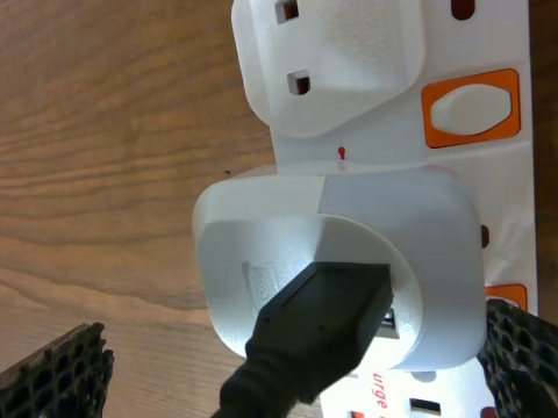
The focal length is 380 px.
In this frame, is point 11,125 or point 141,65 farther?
point 11,125

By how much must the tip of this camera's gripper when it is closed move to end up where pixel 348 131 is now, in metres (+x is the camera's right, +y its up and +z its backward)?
(0.019, 0.055, -0.004)

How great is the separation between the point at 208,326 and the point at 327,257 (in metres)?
0.12

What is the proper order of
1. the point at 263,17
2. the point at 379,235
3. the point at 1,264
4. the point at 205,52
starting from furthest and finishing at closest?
the point at 1,264
the point at 205,52
the point at 263,17
the point at 379,235

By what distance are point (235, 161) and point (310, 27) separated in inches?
2.56

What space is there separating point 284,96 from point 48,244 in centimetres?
19.0

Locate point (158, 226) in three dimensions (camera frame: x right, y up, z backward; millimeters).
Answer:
(-56, -8, -177)

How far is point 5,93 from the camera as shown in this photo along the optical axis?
0.20m

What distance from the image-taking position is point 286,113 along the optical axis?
104 millimetres

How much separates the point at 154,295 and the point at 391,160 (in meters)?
0.14

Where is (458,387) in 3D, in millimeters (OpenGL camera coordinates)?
(52, -52, -110)

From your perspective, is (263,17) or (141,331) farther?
(141,331)

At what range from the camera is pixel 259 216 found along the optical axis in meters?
0.08

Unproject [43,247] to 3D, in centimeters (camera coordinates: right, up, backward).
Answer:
(-14.2, -2.4, -22.5)

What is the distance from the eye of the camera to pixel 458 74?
87 millimetres

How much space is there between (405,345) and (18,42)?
0.22 metres

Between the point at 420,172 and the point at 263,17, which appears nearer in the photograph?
the point at 420,172

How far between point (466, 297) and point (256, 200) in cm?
4.6

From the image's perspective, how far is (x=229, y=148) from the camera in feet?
0.48

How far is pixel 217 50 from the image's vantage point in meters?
0.14

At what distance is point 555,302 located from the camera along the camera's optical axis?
0.11 m

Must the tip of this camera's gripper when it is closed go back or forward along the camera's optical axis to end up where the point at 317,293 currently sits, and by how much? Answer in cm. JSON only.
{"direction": "back", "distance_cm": 3.1}

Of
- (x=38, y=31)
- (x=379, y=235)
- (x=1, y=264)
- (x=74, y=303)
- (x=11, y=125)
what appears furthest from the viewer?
(x=1, y=264)

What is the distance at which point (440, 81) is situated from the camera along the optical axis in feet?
0.29

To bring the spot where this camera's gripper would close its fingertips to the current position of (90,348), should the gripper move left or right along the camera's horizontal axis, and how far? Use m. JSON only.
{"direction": "left", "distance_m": 0.044}

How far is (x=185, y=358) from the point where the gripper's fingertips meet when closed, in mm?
121

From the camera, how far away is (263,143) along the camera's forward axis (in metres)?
0.14
